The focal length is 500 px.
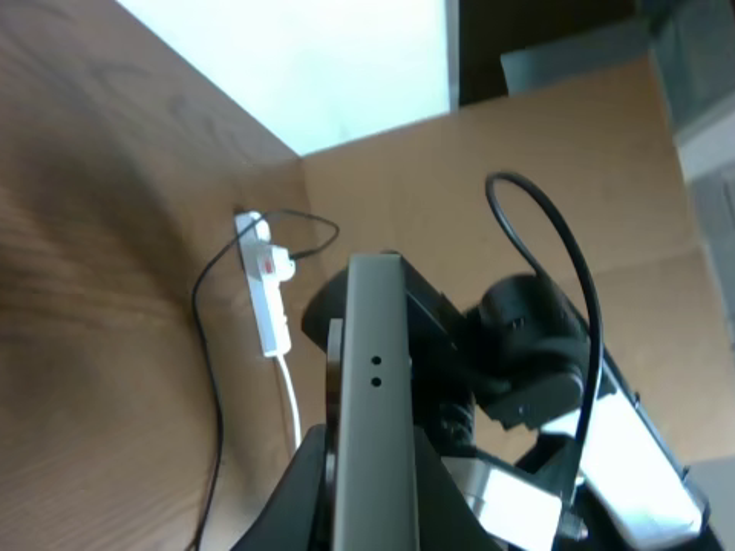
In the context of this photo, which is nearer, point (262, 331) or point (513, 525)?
point (513, 525)

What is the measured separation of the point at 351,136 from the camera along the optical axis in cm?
112.3

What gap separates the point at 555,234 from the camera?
101.8cm

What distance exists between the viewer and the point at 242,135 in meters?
0.841

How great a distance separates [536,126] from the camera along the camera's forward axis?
1041mm

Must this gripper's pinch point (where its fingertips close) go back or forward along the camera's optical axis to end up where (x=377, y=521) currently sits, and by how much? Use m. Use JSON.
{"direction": "back", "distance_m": 0.028}

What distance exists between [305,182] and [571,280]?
62.2 cm

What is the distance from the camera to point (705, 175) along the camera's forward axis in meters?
3.173

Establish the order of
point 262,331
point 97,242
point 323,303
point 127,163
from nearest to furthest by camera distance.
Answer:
1. point 323,303
2. point 97,242
3. point 127,163
4. point 262,331

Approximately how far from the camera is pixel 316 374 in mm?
884

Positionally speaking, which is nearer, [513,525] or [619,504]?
[513,525]

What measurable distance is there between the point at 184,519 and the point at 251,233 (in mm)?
389

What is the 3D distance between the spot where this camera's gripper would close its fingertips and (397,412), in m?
0.018

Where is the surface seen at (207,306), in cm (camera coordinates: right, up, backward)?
(-18.7, -3.7, -58.7)

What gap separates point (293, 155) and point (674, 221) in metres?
0.809

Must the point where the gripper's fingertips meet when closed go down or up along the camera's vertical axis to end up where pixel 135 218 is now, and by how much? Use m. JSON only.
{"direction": "up", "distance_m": 0.090}

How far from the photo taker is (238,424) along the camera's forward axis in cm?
59.3

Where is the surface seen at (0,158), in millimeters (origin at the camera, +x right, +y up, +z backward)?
(-254, 81, -348)

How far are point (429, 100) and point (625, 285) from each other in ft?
1.794

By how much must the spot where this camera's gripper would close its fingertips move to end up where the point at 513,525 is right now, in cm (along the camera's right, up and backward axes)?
(5.3, -5.9, -8.7)

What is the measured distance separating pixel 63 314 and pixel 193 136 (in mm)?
353

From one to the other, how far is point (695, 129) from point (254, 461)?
2.421 m

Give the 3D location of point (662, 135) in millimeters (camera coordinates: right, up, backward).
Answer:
(596, 283, -984)

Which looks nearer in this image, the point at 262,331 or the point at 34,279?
the point at 34,279

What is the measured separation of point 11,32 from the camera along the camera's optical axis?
0.385m

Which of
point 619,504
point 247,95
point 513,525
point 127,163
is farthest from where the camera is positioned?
point 247,95

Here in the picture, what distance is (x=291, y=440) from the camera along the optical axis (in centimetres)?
73.8
